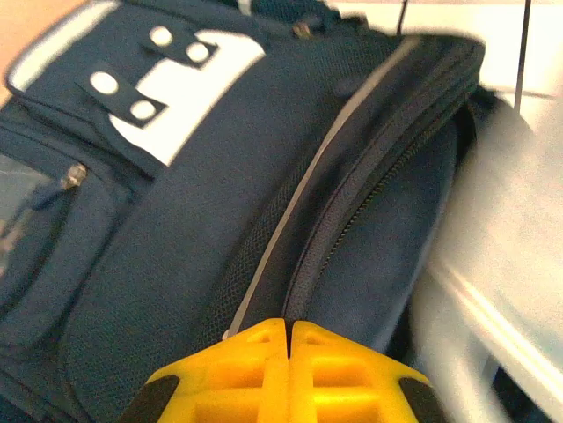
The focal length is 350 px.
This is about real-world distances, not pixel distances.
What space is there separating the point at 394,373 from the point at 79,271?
181mm

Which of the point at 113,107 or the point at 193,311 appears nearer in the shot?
the point at 193,311

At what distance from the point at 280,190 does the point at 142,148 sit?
91 millimetres

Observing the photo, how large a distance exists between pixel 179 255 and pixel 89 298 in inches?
2.07

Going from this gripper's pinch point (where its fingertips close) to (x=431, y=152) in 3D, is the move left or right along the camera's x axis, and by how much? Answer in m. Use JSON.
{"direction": "right", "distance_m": 0.074}

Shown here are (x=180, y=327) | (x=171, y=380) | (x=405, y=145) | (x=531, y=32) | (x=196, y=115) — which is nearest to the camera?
(x=171, y=380)

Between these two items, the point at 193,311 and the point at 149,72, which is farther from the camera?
the point at 149,72

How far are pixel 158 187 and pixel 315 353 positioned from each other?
0.156 meters

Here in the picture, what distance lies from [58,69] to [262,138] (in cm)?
18.0

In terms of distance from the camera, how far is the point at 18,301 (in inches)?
7.77

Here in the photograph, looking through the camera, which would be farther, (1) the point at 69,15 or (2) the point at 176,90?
(1) the point at 69,15

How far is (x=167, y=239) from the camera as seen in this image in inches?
7.47

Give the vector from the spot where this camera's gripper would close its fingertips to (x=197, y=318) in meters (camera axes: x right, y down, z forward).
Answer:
(-0.041, 0.017, 0.075)

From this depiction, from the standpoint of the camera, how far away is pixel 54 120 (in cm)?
23.4

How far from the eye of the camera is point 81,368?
0.562 feet

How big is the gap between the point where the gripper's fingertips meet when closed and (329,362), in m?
0.024

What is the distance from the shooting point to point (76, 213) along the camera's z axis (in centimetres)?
20.6

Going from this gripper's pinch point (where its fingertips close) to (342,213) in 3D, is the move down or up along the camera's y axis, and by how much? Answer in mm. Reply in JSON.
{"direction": "up", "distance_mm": 34}

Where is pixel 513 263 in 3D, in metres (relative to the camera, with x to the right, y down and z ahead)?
(0.132, 0.029, 0.195)

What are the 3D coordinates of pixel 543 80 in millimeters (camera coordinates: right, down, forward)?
(201, -101, 262)

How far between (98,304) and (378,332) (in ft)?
0.465

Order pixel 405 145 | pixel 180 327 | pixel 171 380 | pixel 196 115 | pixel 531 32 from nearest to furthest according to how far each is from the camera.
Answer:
pixel 171 380 < pixel 405 145 < pixel 180 327 < pixel 196 115 < pixel 531 32

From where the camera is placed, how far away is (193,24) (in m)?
0.259

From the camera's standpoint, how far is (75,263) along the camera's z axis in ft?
0.634

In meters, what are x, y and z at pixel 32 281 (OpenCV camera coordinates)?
(-0.144, 0.039, 0.200)

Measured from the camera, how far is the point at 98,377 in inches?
6.63

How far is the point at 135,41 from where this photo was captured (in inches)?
10.15
